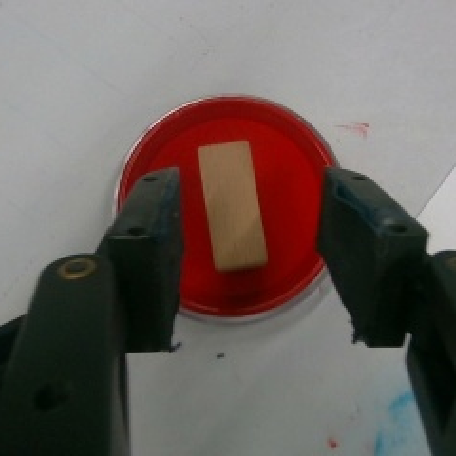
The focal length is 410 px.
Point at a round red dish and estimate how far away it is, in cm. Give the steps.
Pixel: (223, 118)
Endpoints: (178, 109), (299, 294)
Span in pixels = √((299 - 178)² + (294 - 109)²) = 221 px
Real span ≈ 7.5 cm
Distance from the camera = focal length · real span / span in pixels = 410 · 7.5 / 221 = 13.9 cm
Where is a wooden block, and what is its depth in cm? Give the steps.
Pixel: (225, 158)
Endpoints: (223, 145), (242, 269)
Span in pixels = √((242 - 223)² + (269 - 145)²) = 125 px
Real span ≈ 3.6 cm
Distance from the camera = focal length · real span / span in pixels = 410 · 3.6 / 125 = 11.8 cm
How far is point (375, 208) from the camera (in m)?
0.085
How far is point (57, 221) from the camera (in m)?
0.154
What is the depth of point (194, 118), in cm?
14.4
